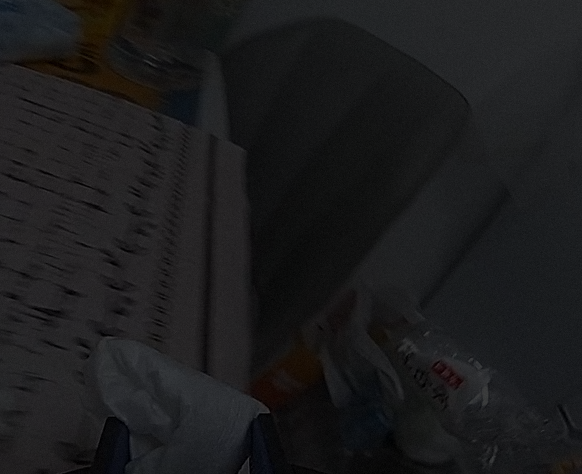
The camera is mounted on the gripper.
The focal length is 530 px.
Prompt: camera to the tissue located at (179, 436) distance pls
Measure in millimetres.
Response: I'd estimate 117 mm.

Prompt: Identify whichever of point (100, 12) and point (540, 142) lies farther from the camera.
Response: That's point (540, 142).

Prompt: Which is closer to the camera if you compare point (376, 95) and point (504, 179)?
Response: That would be point (376, 95).

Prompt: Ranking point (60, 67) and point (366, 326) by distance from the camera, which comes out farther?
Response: Point (366, 326) is farther.

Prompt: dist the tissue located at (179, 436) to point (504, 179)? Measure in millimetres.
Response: Around 1125 mm, point to point.

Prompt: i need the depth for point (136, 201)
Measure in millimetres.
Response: It's roughly 375 mm from the lens.

